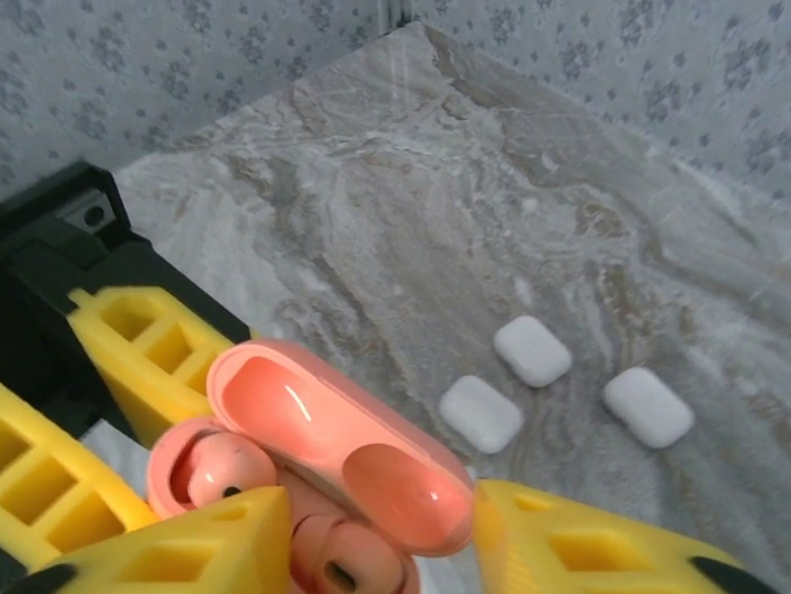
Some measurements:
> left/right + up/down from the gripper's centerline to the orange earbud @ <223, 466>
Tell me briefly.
About 2.8 cm to the left and 0.8 cm up.
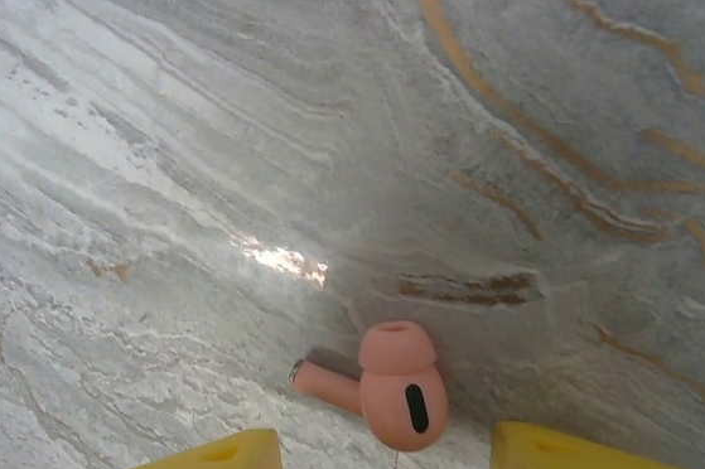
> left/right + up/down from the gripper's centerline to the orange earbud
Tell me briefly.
About 0.2 cm to the right and 1.7 cm up.
